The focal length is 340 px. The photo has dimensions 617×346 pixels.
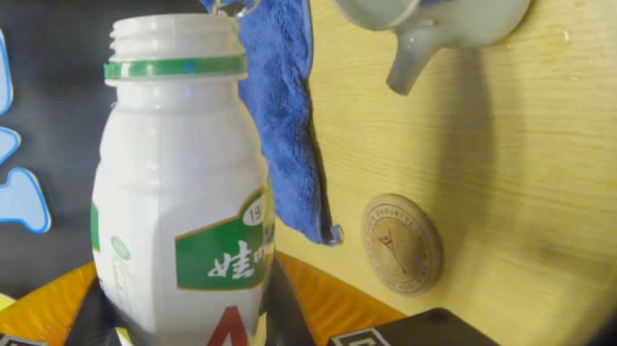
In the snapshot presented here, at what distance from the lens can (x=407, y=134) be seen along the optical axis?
25.8cm

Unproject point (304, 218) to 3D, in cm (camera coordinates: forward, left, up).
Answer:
(41.4, 0.3, -6.4)

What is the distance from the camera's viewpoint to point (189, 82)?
0.254 ft

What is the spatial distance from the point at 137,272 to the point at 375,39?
0.249 metres

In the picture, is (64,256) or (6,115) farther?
(64,256)

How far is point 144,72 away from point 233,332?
3.96 inches

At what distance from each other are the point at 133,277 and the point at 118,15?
0.509 m

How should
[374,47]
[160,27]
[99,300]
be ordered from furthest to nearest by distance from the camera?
[374,47]
[99,300]
[160,27]

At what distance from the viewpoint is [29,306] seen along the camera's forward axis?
74 millimetres

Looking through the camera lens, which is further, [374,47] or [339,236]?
[339,236]

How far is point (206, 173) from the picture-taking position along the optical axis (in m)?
0.083

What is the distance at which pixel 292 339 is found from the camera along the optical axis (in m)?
0.092

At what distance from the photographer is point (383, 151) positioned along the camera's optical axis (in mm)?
294

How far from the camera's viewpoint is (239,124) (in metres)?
0.092

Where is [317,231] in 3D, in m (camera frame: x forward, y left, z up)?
(0.407, -0.015, -0.082)

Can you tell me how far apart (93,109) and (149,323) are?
0.470m

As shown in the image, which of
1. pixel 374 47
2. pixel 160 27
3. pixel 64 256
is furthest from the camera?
pixel 64 256

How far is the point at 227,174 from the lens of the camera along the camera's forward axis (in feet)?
0.286

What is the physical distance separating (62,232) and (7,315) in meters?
0.510

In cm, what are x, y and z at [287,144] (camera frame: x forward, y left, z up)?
(39.4, 2.5, 3.8)

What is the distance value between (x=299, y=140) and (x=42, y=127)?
0.404 meters

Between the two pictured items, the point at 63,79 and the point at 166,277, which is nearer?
the point at 166,277

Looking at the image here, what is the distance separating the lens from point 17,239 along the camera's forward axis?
418mm
